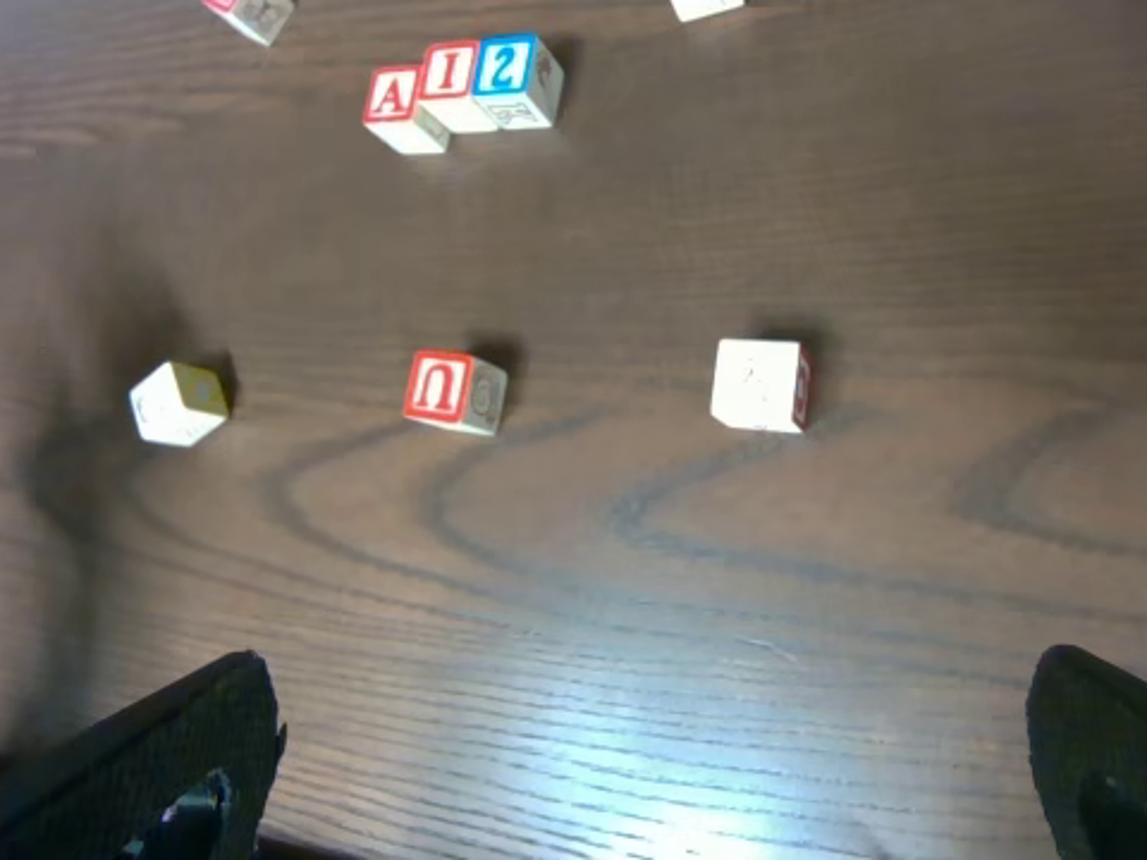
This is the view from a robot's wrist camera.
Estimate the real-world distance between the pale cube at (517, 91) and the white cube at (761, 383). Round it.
0.18 meters
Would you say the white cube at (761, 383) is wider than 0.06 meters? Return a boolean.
False
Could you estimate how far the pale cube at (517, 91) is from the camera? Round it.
0.34 meters
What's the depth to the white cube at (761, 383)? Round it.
0.28 meters
